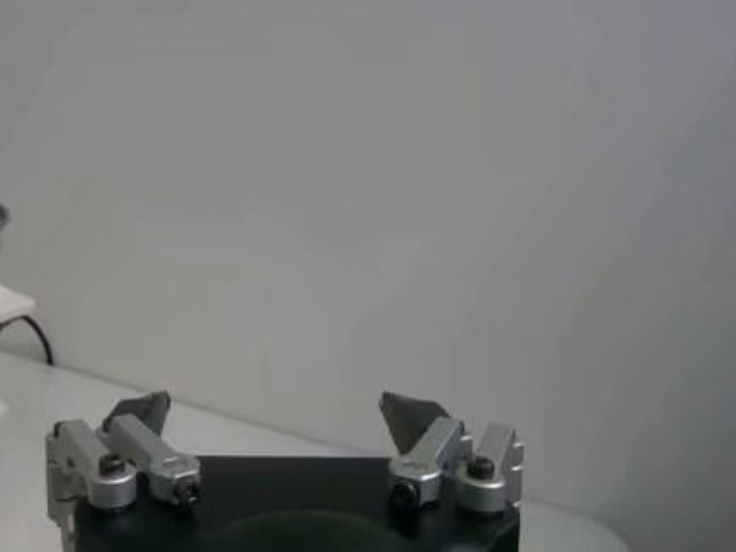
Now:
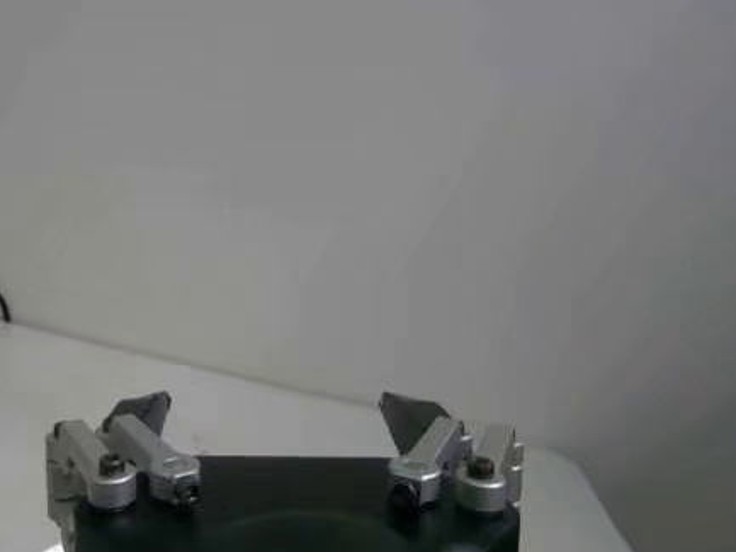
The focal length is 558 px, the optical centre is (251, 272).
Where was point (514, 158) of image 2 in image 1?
[548, 220]
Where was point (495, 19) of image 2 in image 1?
[528, 88]
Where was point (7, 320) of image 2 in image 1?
[50, 363]
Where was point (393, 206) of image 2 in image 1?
[428, 264]
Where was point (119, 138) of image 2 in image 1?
[166, 194]
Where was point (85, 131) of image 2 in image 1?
[134, 187]
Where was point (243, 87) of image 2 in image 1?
[285, 148]
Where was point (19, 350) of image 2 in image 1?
[61, 394]
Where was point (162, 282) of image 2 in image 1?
[201, 332]
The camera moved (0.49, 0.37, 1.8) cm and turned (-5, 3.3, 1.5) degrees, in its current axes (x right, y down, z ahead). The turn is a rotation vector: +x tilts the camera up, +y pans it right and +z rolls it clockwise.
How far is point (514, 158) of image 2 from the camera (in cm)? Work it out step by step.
In image 1: (548, 220)
Lens distortion: small
Without the rotation = (548, 220) rotated by (5, -3.3, -1.5) degrees = (509, 165)
Parallax in y = 165 − 158 = 7 px, too small to triangulate
Depth by eye ≈ 48.9 cm
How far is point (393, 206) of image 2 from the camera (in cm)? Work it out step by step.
In image 1: (428, 264)
Lens distortion: small
Without the rotation = (428, 264) rotated by (5, -3.3, -1.5) degrees = (393, 211)
Parallax in y = 211 − 206 = 5 px, too small to triangulate
Depth by eye ≈ 52.1 cm
